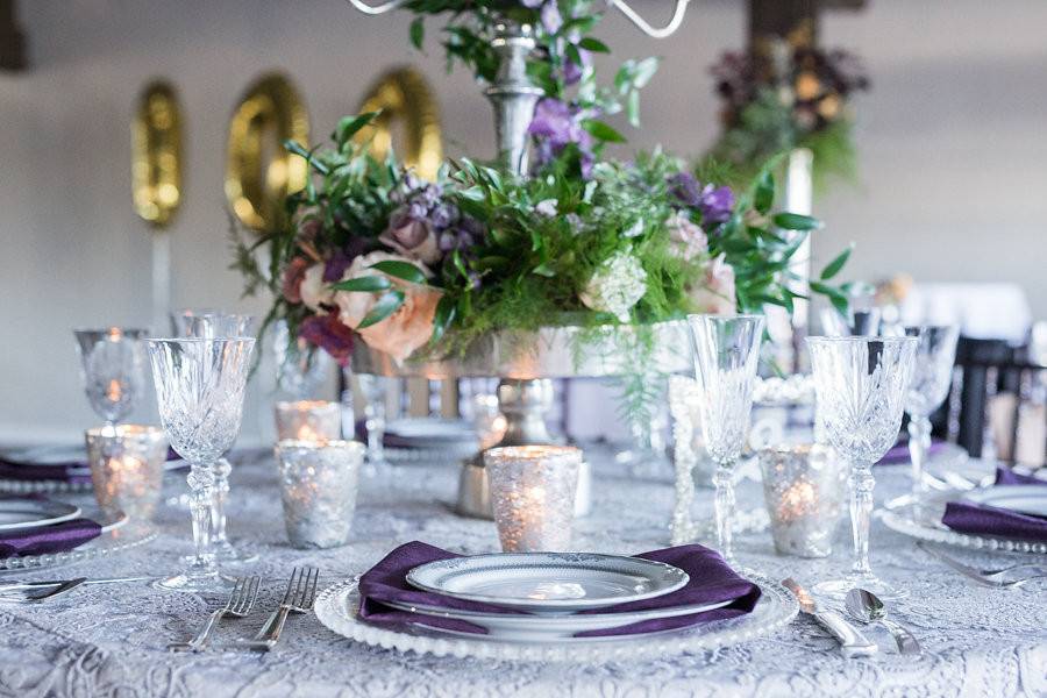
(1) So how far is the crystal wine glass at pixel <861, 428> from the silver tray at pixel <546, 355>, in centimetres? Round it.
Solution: About 43 centimetres.
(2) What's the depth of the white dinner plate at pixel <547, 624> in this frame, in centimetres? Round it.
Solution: About 135 centimetres.
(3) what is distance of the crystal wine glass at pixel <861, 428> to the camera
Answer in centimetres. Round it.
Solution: About 159 centimetres.
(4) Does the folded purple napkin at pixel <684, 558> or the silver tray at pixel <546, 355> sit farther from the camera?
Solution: The silver tray.
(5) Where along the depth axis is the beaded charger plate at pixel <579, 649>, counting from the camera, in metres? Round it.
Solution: About 1.34 metres.
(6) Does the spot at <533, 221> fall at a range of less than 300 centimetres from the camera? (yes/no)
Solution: Yes.
